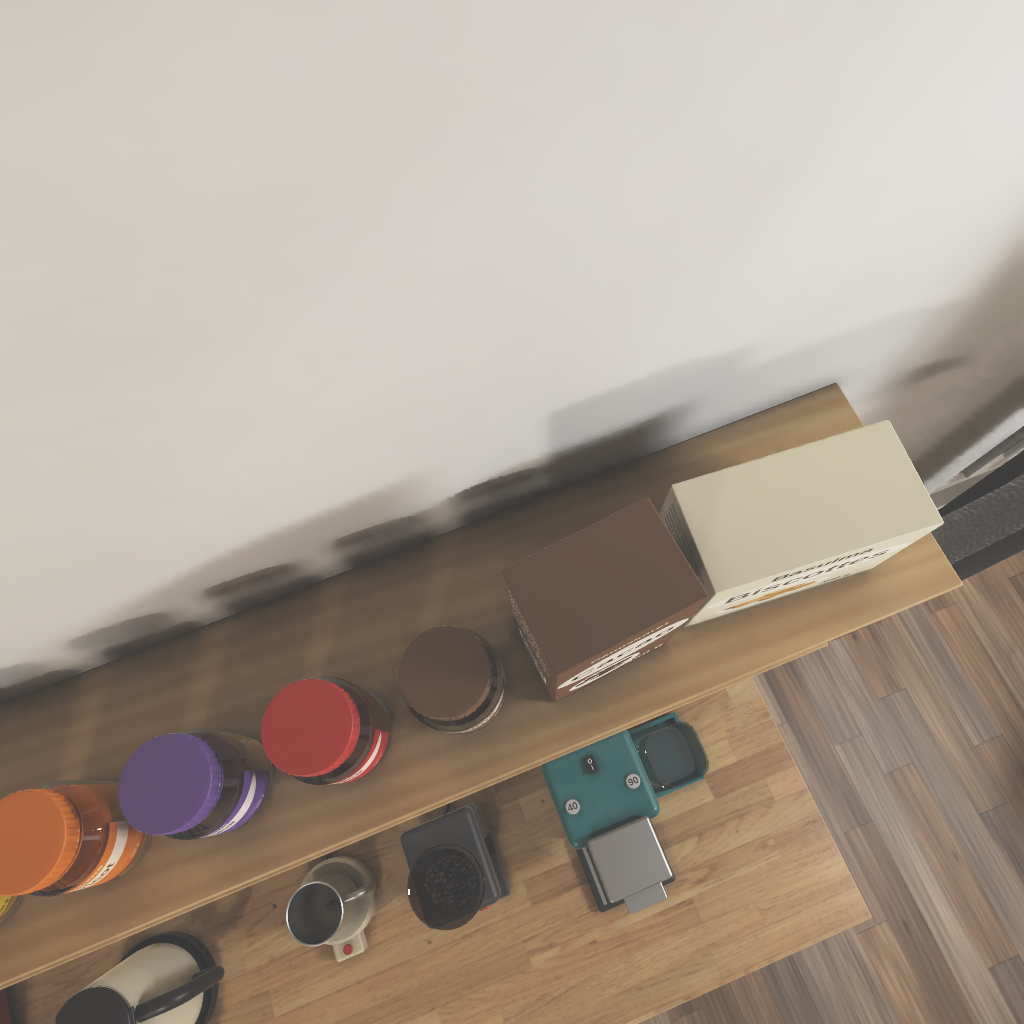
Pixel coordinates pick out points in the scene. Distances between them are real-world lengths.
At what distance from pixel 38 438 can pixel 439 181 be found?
208 millimetres

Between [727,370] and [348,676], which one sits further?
[348,676]

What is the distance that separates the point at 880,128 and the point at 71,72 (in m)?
0.335

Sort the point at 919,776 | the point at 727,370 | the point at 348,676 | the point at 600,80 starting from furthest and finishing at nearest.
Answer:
the point at 919,776 → the point at 348,676 → the point at 727,370 → the point at 600,80

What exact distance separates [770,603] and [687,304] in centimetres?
27.2

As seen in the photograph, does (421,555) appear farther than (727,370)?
Yes

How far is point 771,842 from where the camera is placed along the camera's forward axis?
1.256 m

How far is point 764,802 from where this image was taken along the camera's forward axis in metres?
1.278

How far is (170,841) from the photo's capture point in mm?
547

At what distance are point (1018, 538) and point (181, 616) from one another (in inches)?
41.93

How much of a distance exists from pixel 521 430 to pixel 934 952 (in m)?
2.238

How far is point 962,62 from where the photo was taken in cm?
32.5

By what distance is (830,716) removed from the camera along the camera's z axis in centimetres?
218.1

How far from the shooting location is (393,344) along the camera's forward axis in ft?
1.163

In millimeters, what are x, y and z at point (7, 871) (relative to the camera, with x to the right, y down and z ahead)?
(-314, 224, 453)

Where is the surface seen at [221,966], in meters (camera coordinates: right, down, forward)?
(-0.466, 0.729, 1.168)

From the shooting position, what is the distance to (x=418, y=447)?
1.513 feet

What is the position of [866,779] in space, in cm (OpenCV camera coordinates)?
(103.2, 77.9, 211.8)

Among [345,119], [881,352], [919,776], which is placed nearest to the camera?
[345,119]

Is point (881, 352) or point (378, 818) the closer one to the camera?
point (378, 818)

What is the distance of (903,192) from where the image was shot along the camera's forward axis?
0.404 metres

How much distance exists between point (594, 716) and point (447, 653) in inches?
5.78

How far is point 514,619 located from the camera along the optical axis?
1.780 ft
